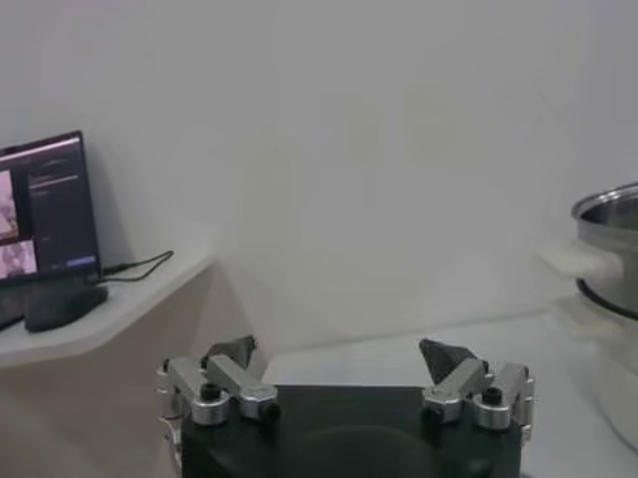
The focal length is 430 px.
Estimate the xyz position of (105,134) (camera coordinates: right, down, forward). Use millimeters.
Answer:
(-378, -185, 762)

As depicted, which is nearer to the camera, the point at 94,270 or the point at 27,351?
the point at 27,351

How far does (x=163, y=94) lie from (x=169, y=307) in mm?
380

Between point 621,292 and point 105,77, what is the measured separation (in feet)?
2.640

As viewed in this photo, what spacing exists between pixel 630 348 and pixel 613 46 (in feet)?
1.618

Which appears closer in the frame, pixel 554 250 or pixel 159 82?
pixel 554 250

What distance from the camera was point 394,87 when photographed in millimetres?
675

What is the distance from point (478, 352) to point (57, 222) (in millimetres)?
730

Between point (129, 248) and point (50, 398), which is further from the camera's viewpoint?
point (50, 398)

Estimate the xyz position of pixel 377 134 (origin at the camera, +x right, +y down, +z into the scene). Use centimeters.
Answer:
(9.4, -16.7, 69.1)

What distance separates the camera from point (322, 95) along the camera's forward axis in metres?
0.694

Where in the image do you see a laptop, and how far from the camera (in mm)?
[1,214], 771 mm

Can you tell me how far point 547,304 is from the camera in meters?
0.691

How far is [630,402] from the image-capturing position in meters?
0.365

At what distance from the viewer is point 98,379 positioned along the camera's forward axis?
84.9 cm

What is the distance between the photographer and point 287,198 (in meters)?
0.730

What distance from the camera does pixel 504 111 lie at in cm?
65.7

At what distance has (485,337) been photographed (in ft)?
2.163
